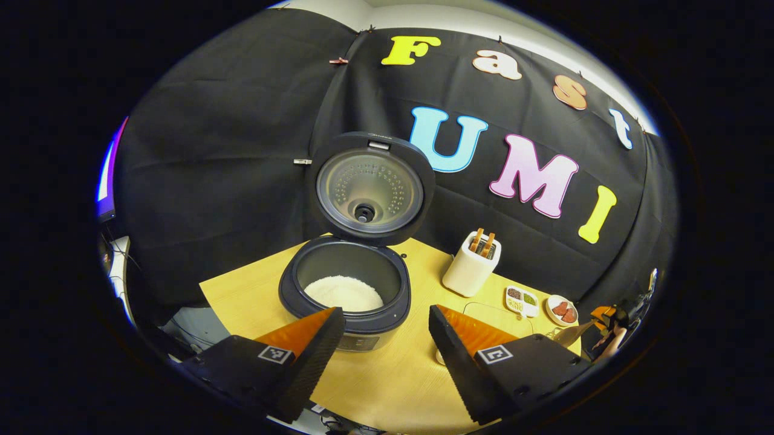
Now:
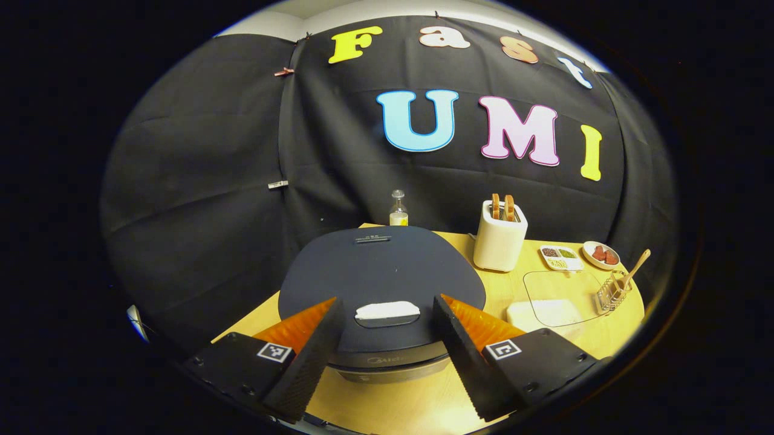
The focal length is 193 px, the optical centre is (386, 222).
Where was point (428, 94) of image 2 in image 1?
[460, 119]
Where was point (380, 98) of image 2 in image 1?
[415, 110]
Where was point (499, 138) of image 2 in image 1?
[510, 178]
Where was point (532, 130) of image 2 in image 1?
[546, 178]
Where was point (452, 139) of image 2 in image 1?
[467, 167]
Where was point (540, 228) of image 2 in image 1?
[519, 270]
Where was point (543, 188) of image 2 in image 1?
[535, 235]
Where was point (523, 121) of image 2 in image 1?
[541, 167]
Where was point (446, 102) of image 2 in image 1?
[474, 130]
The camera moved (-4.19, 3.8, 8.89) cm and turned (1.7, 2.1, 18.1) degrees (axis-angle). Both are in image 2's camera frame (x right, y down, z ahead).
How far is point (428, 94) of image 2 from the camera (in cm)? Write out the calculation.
Match in image 1: (460, 119)
Lens distortion: too large to triangulate
Estimated depth ≈ 60.9 cm
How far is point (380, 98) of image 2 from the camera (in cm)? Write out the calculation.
Match in image 1: (415, 110)
Lens distortion: too large to triangulate
Estimated depth ≈ 66.3 cm
